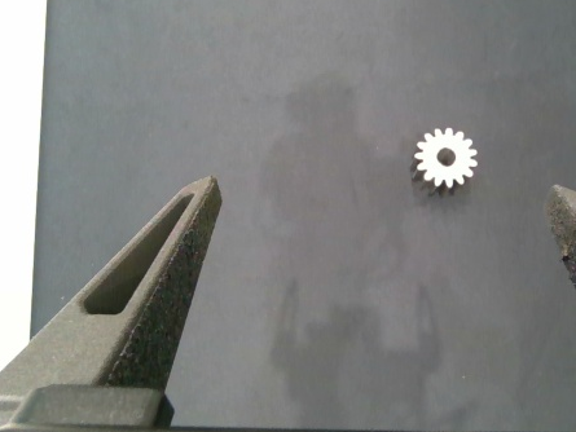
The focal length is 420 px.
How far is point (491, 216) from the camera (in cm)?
36.1
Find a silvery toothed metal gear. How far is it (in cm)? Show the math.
Position in the image: (444, 163)
Edge pixels: (424, 184), (464, 137)
Span in the image = sqrt((464 - 424)^2 + (184 - 137)^2) = 62 px
Real span ≈ 5.1 cm
Distance from the camera = focal length * real span / span in the image = 420 * 5.1 / 62 = 34.5 cm
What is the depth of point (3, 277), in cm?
35.4
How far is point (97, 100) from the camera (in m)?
0.385
